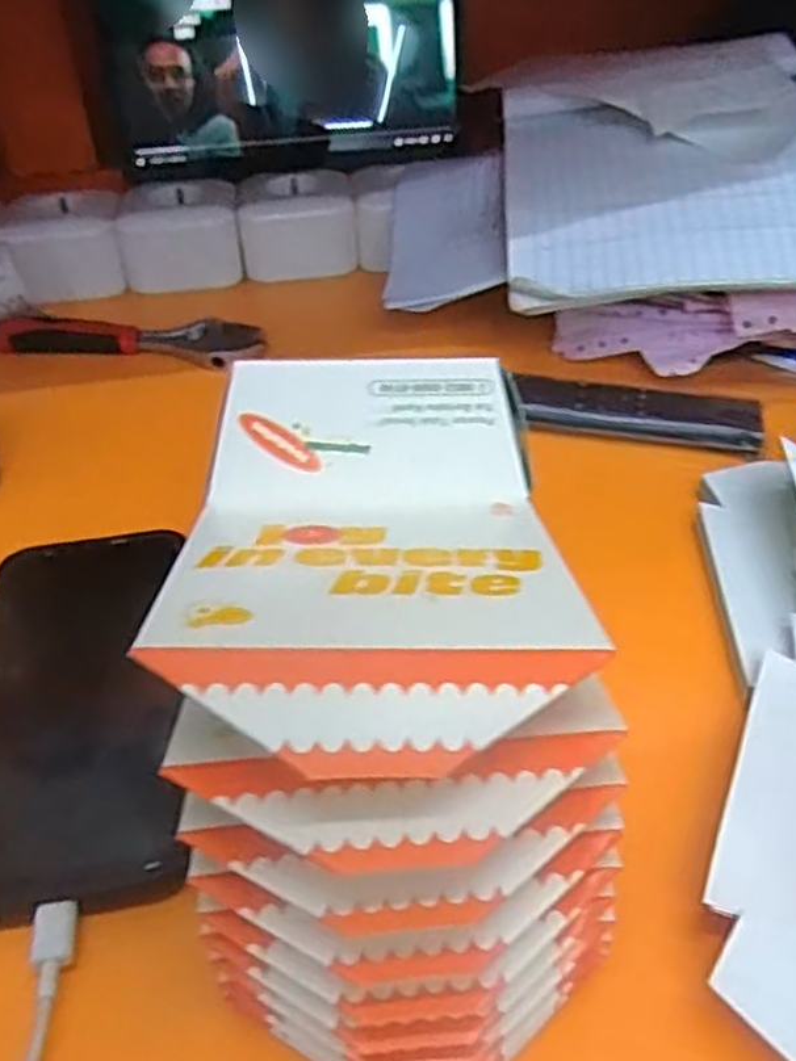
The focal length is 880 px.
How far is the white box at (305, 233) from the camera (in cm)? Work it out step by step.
Edge pixels: (238, 226), (356, 226)
True size ~ 8.5 cm
Apparent size = 356 - 238 = 118 px
Depth = focal length * true size / apparent size = 880 * 8.5 / 118 = 63.4 cm
